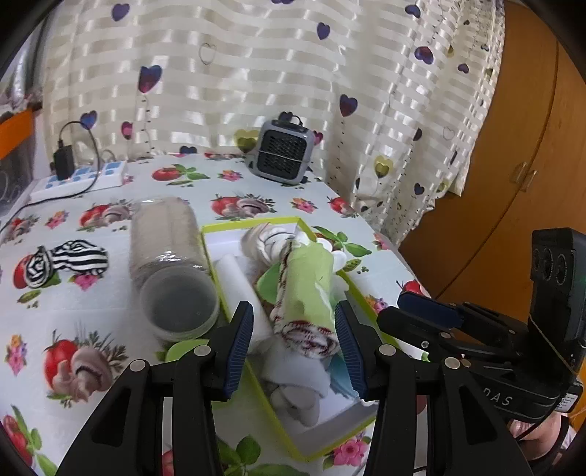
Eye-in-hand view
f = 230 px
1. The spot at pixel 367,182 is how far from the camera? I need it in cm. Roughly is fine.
65 cm
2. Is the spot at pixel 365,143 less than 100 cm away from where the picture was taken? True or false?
true
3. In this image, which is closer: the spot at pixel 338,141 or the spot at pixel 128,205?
the spot at pixel 128,205
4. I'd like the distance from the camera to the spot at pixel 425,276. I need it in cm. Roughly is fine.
93 cm
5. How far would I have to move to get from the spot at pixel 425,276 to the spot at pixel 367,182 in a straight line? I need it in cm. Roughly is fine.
60 cm
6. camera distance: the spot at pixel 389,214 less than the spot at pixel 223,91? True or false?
false
